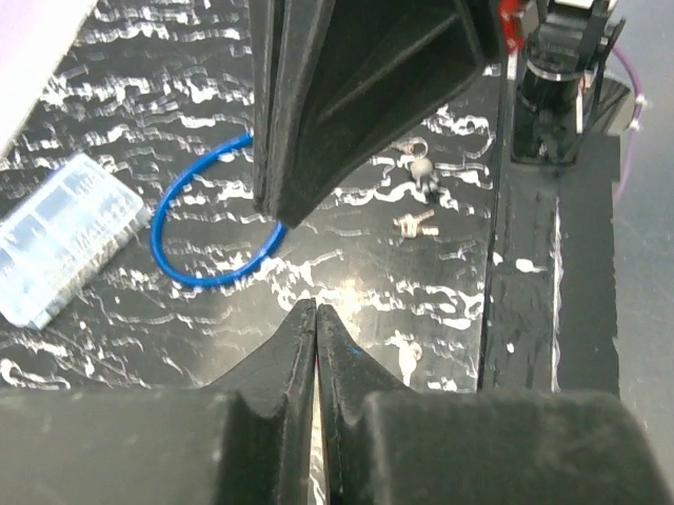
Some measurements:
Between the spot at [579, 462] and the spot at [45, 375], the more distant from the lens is the spot at [45, 375].
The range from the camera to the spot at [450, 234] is 51.0 cm.
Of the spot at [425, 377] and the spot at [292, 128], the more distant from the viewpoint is the spot at [425, 377].
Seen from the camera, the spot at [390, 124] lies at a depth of 13.7 cm.
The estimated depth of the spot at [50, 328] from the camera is 52.8 cm.
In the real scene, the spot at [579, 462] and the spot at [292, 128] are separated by 10.7 cm, point to point.
